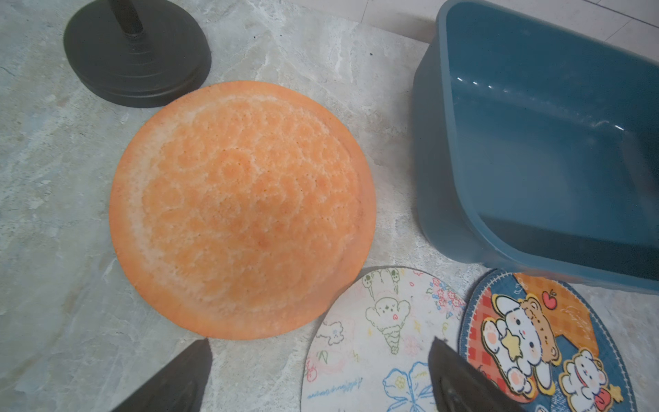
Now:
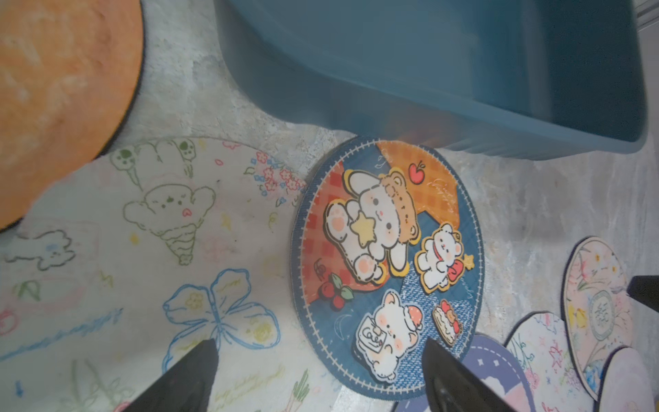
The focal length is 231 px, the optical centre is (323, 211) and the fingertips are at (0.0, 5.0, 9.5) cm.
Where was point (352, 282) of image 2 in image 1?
[507, 391]
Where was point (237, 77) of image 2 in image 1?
[425, 230]
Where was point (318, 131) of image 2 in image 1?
[470, 263]
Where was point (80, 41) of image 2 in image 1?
[351, 215]
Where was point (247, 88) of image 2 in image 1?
[432, 237]
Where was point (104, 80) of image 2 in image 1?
[360, 236]
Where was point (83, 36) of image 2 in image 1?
[353, 213]
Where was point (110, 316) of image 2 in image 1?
[356, 382]
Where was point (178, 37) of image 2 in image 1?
[388, 206]
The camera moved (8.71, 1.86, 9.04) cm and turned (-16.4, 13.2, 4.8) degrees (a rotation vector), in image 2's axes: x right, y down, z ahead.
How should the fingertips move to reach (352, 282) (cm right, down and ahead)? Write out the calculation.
Match in image 1: (507, 391)
Lens distortion: small
Corrected for the turn = (507, 391) rotated by (16.4, -13.2, -4.8) degrees = (423, 278)
Disparity in x = 423 − 352 = 71 px
Pixels from centre = 423 − 323 = 100 px
Depth = (focal length × move right − pixels from centre × move ahead) / disparity = (231 × 8.71 − 100 × 9.04) / 71 = (2012.01 − 904) / 71 = 1108.01 / 71 = 15.6 cm
Right of the camera ≈ 2.0 cm
Down from the camera ≈ 4.5 cm
From the fingertips = (right, down, depth) − fingertips = (2.0, 4.5, 15.6) − (0.0, 5.0, 9.5) = (2.0, -0.5, 6.1) cm
Between the fingers? no
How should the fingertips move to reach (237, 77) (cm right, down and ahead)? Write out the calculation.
Match in image 1: (425, 230)
Lens distortion: small
Corrected for the turn = (425, 230) rotated by (16.4, -13.2, -4.8) degrees = (366, 158)
Disparity in x = 366 − 237 = 129 px
Pixels from centre = 366 − 323 = 43 px
Depth = (focal length × move right − pixels from centre × move ahead) / disparity = (231 × 8.71 − 43 × 9.04) / 129 = (2012.01 − 388.72) / 129 = 1623.29 / 129 = 12.6 cm
Right of the camera ≈ -4.7 cm
Down from the camera ≈ -6.9 cm
From the fingertips = (right, down, depth) − fingertips = (-4.7, -6.9, 12.6) − (0.0, 5.0, 9.5) = (-4.7, -11.9, 3.1) cm
Between the fingers? no
